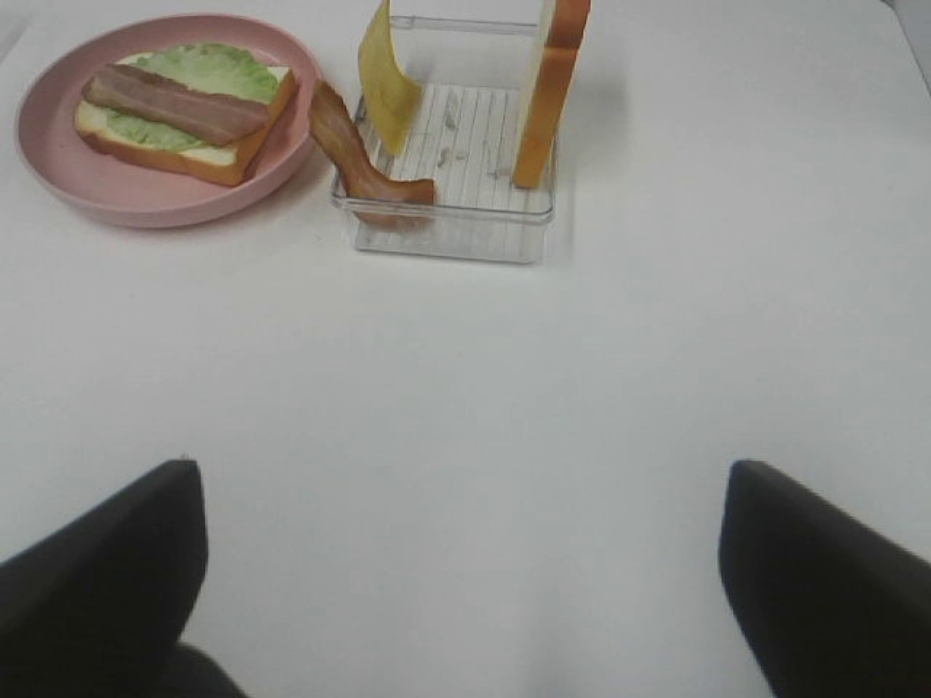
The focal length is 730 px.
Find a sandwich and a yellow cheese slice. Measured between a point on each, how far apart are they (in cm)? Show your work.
Sandwich: pixel (192, 109), depth ≈ 48.1 cm
Yellow cheese slice: pixel (393, 95), depth ≈ 50.6 cm
Gap across the image ≈ 13.0 cm
Depth gap = 50.6 - 48.1 = 2.5 cm
Distance = sqrt(gap across the image^2 + depth gap^2) = sqrt(13.0^2 + 2.5^2) = 13.2 cm
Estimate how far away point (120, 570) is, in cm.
9.2
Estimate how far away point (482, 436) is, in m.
0.38
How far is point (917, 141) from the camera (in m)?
0.51
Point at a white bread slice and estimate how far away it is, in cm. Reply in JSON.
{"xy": [538, 130], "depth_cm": 44.7}
